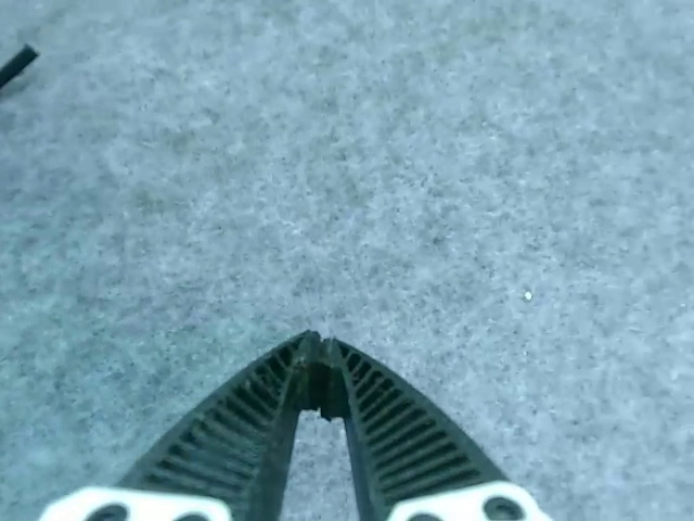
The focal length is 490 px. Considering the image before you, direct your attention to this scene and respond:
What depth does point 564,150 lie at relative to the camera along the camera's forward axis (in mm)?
149

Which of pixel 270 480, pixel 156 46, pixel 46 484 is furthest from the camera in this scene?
pixel 156 46

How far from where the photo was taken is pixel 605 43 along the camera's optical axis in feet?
0.511

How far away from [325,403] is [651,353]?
94mm

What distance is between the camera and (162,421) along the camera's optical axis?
13.4 centimetres

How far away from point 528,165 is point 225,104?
95 mm

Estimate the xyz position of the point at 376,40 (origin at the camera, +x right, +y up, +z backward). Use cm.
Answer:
(0.5, 7.0, -15.5)

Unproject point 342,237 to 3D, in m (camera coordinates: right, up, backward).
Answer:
(-0.006, 0.007, -0.144)

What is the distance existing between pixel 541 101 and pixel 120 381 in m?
0.149

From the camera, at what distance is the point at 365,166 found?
5.81 inches

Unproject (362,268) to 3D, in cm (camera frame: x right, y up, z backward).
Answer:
(0.0, -0.2, -14.2)

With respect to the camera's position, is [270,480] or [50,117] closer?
[270,480]

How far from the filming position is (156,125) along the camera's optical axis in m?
0.149

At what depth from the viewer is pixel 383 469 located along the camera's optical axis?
0.085 m

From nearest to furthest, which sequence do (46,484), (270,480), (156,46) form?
1. (270,480)
2. (46,484)
3. (156,46)

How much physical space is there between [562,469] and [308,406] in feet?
0.239

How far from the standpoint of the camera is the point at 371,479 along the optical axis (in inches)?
3.26

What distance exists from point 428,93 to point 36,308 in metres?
0.131

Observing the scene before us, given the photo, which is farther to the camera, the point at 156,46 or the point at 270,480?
the point at 156,46

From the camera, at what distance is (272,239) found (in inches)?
5.64

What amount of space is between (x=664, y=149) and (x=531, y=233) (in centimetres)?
4.9

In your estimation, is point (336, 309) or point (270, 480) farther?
point (336, 309)

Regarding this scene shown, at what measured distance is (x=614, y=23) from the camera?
15.7 cm
